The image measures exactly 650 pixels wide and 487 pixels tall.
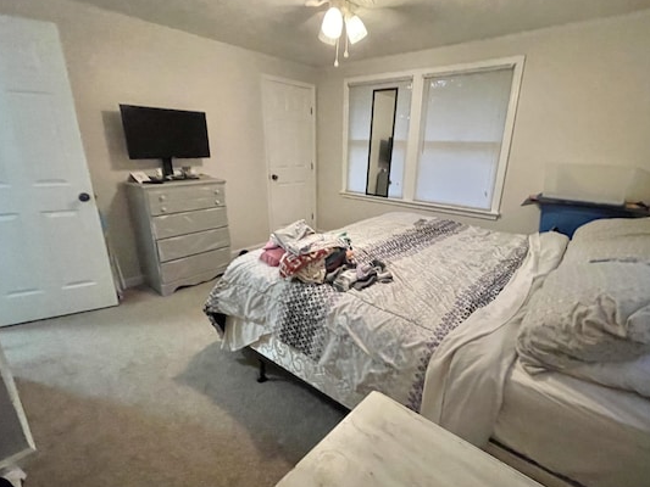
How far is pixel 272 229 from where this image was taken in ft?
13.4

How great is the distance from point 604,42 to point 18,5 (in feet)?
13.8

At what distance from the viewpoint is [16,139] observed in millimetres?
2165

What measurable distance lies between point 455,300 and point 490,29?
96.8 inches

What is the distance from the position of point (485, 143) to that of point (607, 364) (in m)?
2.65

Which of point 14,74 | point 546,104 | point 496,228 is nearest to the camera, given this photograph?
point 14,74

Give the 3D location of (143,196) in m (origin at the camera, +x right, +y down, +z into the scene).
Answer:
(-1.51, -0.39, 2.65)

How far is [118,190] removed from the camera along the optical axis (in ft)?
9.37

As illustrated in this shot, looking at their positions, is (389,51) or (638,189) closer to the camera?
(638,189)

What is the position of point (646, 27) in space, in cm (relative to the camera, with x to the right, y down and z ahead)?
(227, -152, 199)

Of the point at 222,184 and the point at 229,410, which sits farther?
the point at 222,184

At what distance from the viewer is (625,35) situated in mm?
2067

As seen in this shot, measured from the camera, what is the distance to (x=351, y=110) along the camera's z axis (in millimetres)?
3846

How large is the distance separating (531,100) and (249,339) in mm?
2975

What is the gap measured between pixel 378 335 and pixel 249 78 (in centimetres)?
331

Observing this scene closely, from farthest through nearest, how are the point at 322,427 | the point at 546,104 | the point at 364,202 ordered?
the point at 364,202 > the point at 546,104 > the point at 322,427

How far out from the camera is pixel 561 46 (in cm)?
232

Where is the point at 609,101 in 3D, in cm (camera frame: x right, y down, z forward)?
(218, -109, 218)

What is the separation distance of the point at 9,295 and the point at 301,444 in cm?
242

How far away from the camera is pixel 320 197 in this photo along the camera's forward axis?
4448 millimetres

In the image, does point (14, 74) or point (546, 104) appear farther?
point (546, 104)

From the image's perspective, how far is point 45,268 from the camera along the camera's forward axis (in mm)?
2415

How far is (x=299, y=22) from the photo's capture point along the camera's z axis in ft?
8.26
